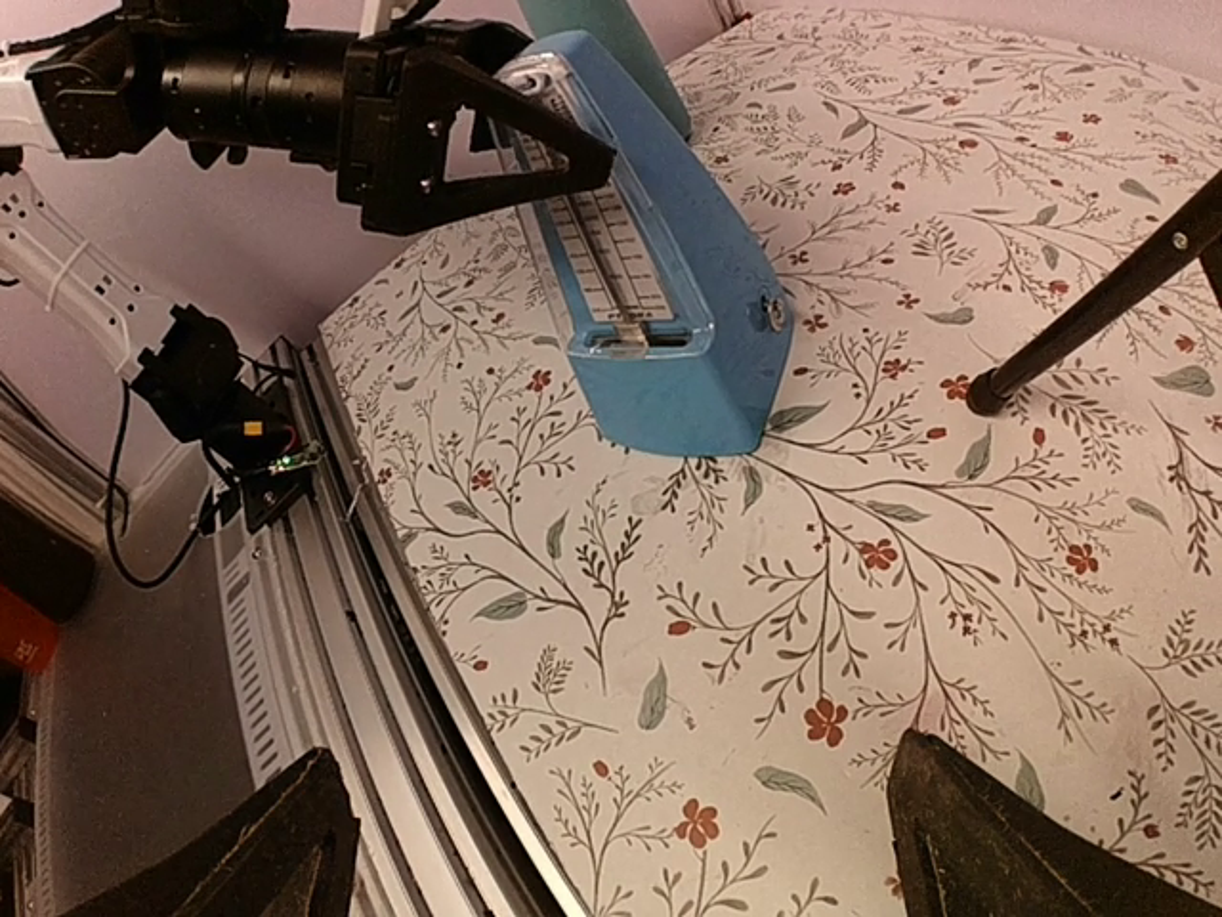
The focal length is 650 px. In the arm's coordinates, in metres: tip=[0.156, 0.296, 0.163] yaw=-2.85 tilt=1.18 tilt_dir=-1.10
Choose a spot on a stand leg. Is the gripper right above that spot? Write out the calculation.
Stand leg: pixel (1100, 310)
Going straight down, the gripper lands at: (799, 845)
Offset right in the image: about 0.145 m
Offset up in the image: about 0.116 m
Image right, in the arm's axes = (cos(yaw), sin(yaw)) = (cos(-2.85), sin(-2.85)) = (-0.958, -0.287)
Image up, in the arm's axes = (-sin(yaw), cos(yaw)) = (0.287, -0.958)
Move = offset right * image right + offset up * image up = 0.145 * (-0.958, -0.287) + 0.116 * (0.287, -0.958) = (-0.106, -0.153) m
Goal = tip + move = (0.156, 0.296) + (-0.106, -0.153) = (0.050, 0.143) m
Distance to move = sqrt((-0.106)^2 + (-0.153)^2) = 0.186 m
Lined up (within 0.02 m)? 0.186 >= 0.02, so no
